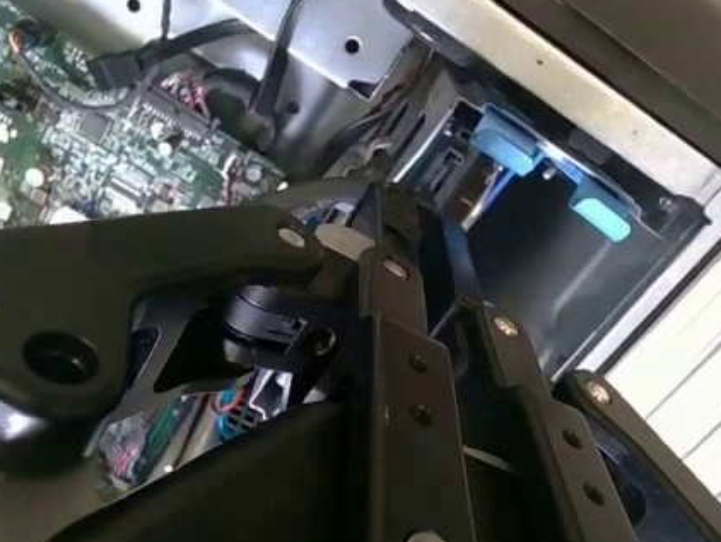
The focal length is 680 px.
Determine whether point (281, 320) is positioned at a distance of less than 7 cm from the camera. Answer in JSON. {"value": false}
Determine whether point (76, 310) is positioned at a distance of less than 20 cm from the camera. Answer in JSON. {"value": true}
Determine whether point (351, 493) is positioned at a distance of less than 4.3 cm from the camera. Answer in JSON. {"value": false}
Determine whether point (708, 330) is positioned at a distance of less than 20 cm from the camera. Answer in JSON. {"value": false}
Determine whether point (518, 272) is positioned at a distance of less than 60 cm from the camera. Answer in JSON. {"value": true}
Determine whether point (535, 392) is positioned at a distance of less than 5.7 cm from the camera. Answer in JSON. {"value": false}
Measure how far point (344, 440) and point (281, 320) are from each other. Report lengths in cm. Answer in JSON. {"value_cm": 2.8}
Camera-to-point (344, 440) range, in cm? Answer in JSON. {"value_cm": 8.3}
